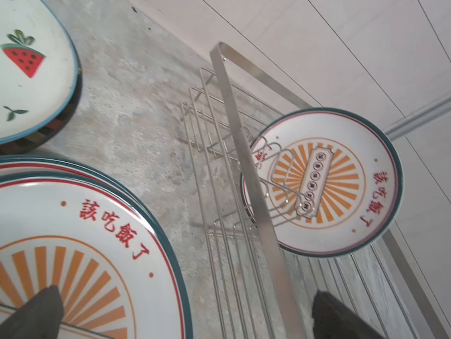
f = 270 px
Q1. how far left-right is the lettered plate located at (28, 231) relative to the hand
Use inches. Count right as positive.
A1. -4

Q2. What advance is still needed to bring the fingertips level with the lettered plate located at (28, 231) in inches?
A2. 3

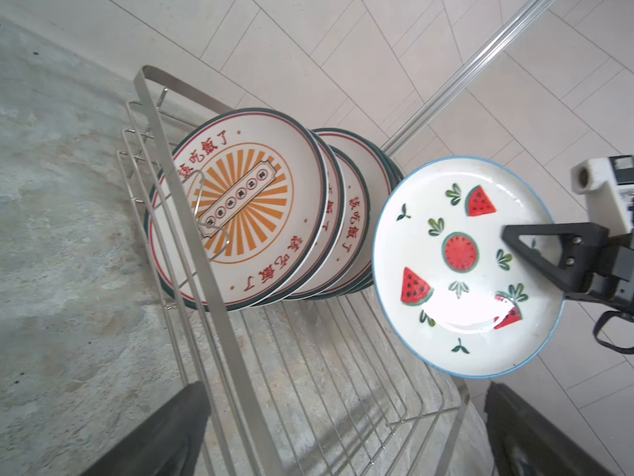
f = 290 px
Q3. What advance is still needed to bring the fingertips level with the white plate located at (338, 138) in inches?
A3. 13

